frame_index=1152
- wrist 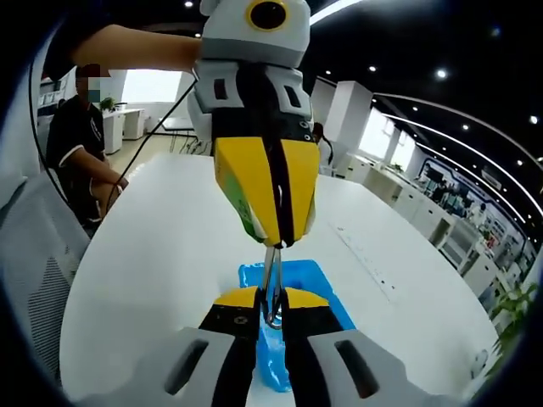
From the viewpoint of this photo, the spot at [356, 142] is 4.01 m away.
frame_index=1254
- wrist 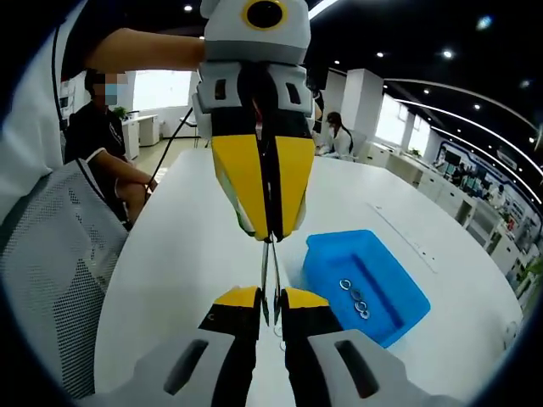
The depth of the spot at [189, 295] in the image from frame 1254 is 0.18 m.
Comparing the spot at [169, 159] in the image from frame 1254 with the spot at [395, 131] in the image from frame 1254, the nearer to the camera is the spot at [169, 159] in the image from frame 1254.
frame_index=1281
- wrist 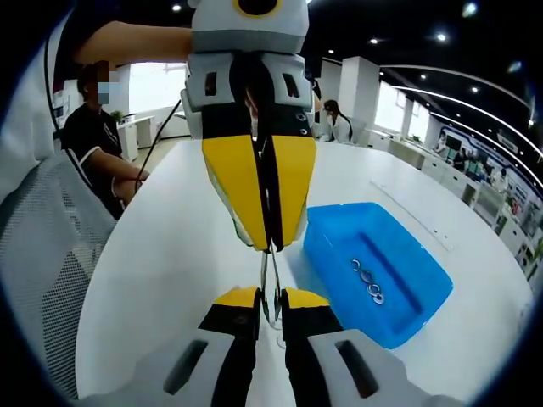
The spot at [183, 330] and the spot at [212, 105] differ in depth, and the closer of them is the spot at [212, 105].
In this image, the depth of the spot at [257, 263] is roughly 0.19 m.
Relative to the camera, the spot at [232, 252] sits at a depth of 0.20 m.
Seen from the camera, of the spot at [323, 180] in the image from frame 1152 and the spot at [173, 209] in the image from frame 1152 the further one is the spot at [323, 180] in the image from frame 1152.
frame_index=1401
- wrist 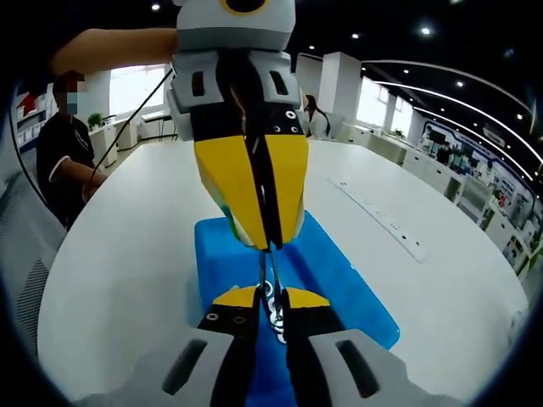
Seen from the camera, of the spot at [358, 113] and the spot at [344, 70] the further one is the spot at [358, 113].
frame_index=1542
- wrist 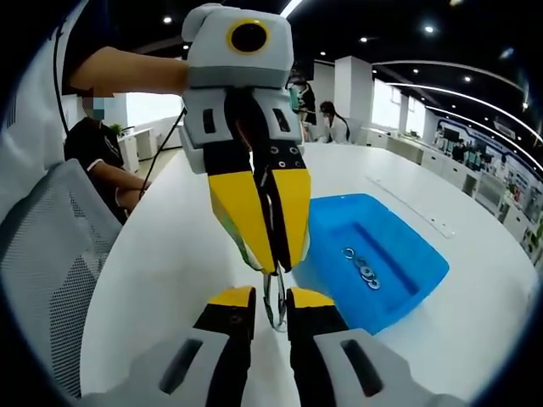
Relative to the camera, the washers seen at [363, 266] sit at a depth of 0.18 m.
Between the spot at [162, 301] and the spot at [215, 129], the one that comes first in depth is the spot at [215, 129].
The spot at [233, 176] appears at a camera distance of 0.08 m.
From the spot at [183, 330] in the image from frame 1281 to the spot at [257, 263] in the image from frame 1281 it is 0.11 m.
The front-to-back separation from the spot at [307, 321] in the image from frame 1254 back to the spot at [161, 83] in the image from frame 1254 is 2.93 m.
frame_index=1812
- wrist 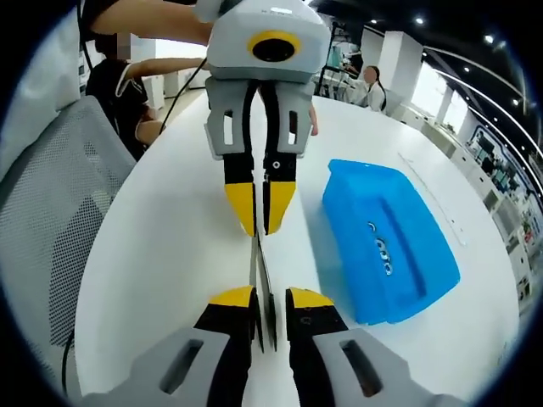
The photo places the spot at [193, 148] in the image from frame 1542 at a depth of 0.08 m.
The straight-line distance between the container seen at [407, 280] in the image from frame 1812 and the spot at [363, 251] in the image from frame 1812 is 0.09 m.
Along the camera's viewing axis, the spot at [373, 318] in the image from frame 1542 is 0.09 m out.
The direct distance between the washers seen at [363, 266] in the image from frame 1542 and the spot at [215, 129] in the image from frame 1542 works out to 0.20 m.
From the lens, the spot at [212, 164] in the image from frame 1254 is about 0.55 m away.
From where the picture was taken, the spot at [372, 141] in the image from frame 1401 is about 2.52 m away.
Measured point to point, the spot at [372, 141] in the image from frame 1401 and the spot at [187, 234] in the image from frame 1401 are 3.13 m apart.
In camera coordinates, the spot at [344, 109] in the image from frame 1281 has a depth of 3.59 m.
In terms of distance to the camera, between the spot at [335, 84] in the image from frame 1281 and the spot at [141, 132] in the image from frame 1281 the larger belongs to the spot at [335, 84] in the image from frame 1281.
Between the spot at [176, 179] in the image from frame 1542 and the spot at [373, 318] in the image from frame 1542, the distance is 0.46 m.
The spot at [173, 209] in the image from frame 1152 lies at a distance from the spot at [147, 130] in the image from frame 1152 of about 4.61 m.
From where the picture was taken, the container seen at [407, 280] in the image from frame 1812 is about 0.14 m away.
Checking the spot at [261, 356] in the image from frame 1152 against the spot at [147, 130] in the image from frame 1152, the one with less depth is the spot at [261, 356] in the image from frame 1152.
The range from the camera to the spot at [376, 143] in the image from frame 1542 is 2.77 m.
